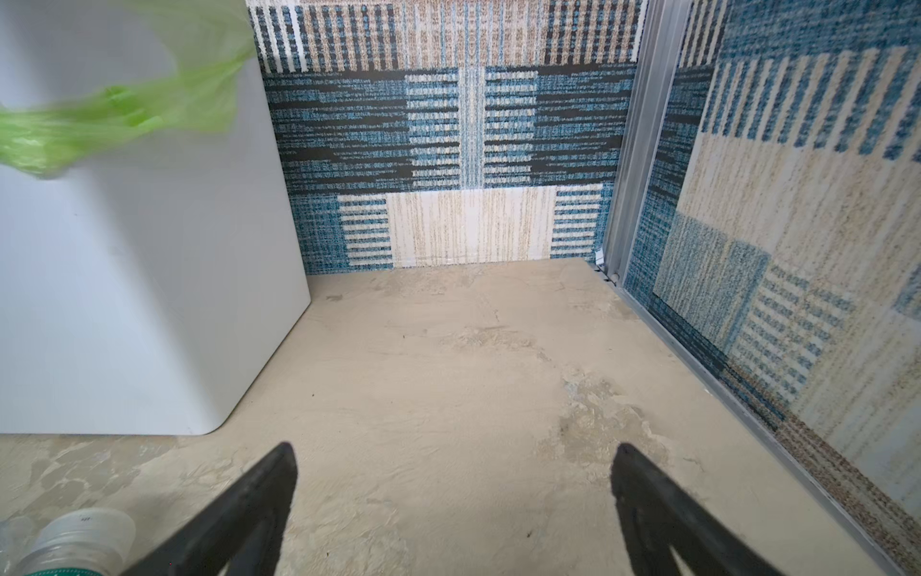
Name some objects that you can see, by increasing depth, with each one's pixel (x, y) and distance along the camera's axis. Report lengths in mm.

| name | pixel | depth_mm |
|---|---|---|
| white trash bin | [146, 284] | 200 |
| green plastic bag | [209, 42] | 240 |

